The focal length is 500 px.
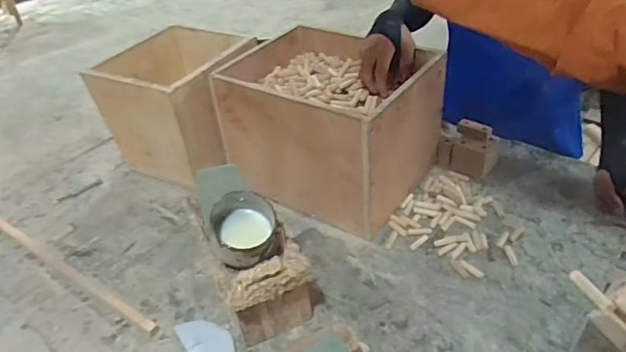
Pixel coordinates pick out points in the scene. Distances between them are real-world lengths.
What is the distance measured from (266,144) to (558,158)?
581 mm

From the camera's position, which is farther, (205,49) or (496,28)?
(205,49)

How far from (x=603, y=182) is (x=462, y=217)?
26.7 centimetres

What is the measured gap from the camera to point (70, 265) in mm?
869

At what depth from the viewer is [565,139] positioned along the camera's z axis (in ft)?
3.312

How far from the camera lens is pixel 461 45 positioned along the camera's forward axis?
1.053m

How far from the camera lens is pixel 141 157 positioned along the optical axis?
1.034 meters

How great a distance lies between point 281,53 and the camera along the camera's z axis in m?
1.024

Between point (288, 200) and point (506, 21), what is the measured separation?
50.4 centimetres

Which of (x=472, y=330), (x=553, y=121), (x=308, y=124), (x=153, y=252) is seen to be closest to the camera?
(x=472, y=330)

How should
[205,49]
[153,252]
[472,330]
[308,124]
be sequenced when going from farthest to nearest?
[205,49] → [153,252] → [308,124] → [472,330]

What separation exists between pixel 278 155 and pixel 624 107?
61.7 cm

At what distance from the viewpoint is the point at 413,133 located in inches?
34.19

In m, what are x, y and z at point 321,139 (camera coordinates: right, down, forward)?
(0.014, -0.056, 0.791)

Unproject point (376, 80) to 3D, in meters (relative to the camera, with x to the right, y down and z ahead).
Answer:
(0.111, -0.168, 0.887)

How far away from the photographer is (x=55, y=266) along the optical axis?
0.869m

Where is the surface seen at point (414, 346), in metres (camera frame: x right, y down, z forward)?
(0.138, 0.233, 0.689)

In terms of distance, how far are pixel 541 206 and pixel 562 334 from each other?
27.5 centimetres

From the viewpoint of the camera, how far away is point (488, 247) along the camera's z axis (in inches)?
32.18

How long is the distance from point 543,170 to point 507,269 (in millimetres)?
289

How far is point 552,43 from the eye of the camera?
0.534 metres

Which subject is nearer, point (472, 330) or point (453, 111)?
point (472, 330)

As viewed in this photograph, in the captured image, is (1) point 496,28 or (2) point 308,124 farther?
(2) point 308,124
